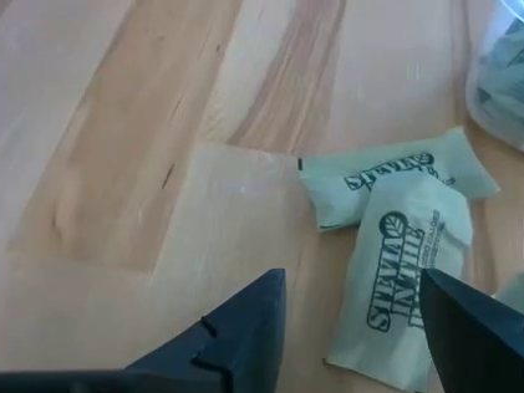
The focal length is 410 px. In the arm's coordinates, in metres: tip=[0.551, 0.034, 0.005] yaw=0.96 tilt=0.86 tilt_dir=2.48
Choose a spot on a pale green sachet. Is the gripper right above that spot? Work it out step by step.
Pale green sachet: pixel (416, 229)
Going straight down, the gripper lands at: (359, 295)
Gap right in the picture ≈ 0.017 m
Gap up in the picture ≈ 0.018 m
Picture right, in the arm's axes = (cos(yaw), sin(yaw)) = (cos(0.96), sin(0.96)) = (0.574, 0.819)
Picture up, in the arm's axes = (-sin(yaw), cos(yaw)) = (-0.819, 0.574)
Move = gap right · picture right + gap up · picture up = 0.017 · (0.574, 0.819) + 0.018 · (-0.819, 0.574) = (-0.005, 0.024) m
Target = tip + move = (0.551, 0.034) + (-0.005, 0.024) = (0.546, 0.058) m
Length of the move = √((-0.005)² + 0.024²) = 0.025 m
Lined up (within 0.02 m)? 0.025 ≥ 0.02, so no
